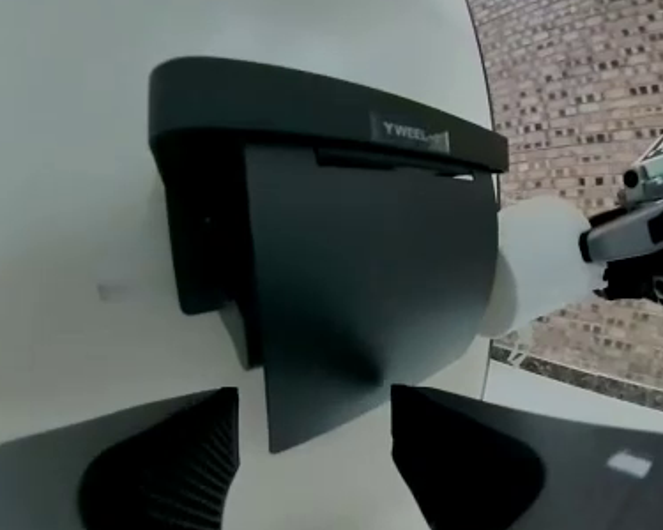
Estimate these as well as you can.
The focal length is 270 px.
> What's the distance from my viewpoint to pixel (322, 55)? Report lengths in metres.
0.179 m
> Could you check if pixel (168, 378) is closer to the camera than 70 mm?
no
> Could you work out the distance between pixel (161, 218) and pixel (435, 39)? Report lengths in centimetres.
35.2 cm
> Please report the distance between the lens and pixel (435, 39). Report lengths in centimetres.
25.3 cm
